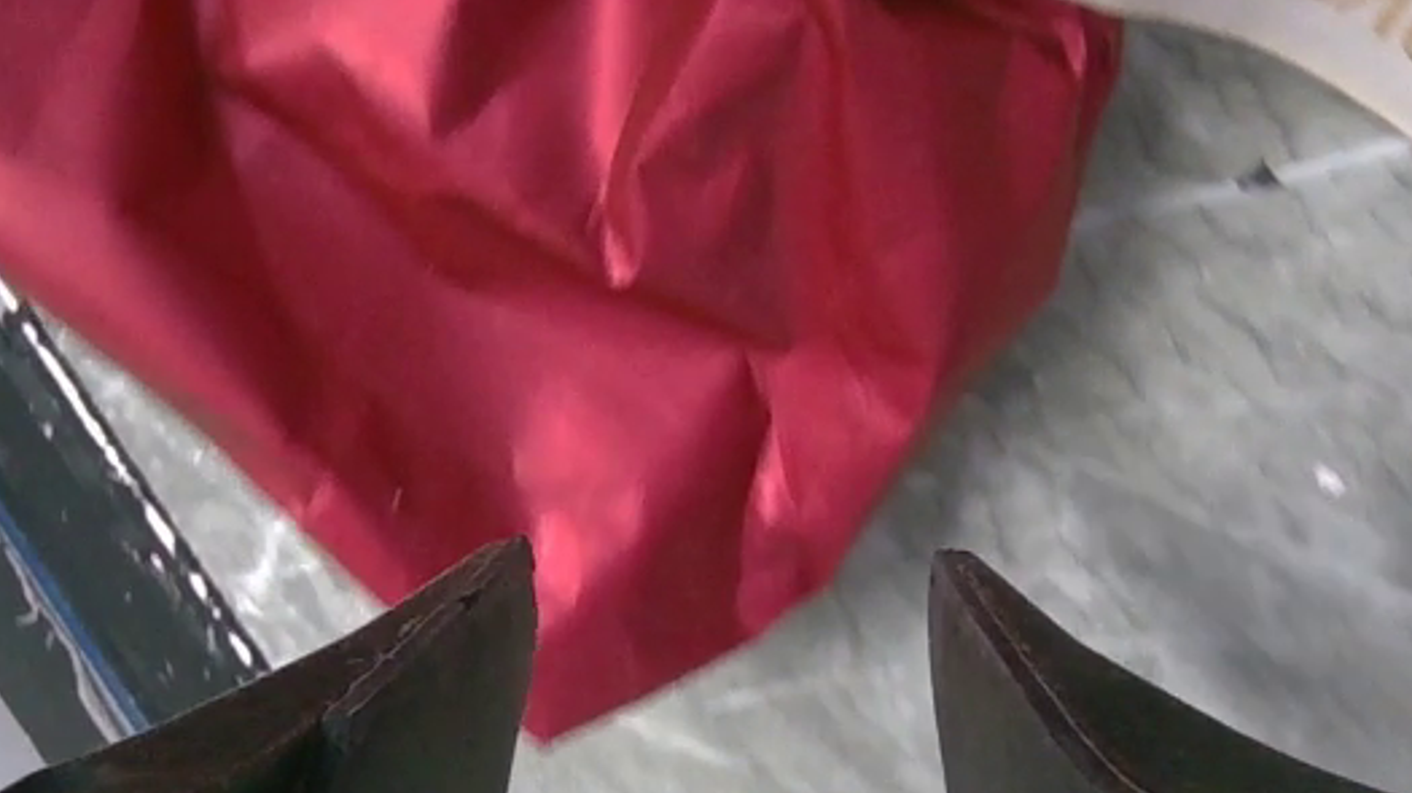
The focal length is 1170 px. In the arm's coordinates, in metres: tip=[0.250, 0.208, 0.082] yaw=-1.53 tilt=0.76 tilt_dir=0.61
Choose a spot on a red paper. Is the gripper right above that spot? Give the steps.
Red paper: pixel (442, 100)
Spot straight below the gripper: (841, 497)
Error right in the picture ≈ -0.047 m
Error up in the picture ≈ 0.059 m
Picture right, in the arm's axes = (cos(yaw), sin(yaw)) = (cos(-1.53), sin(-1.53)) = (0.041, -0.999)
Picture up, in the arm's axes = (-sin(yaw), cos(yaw)) = (0.999, 0.041)
Move = error right · picture right + error up · picture up = -0.047 · (0.041, -0.999) + 0.059 · (0.999, 0.041) = (0.057, 0.049) m
New position = tip + move = (0.250, 0.208) + (0.057, 0.049) = (0.307, 0.257) m
Length of the move = √(0.057² + 0.049²) = 0.075 m
Lined up (within 0.02 m)? 0.075 ≥ 0.02, so no
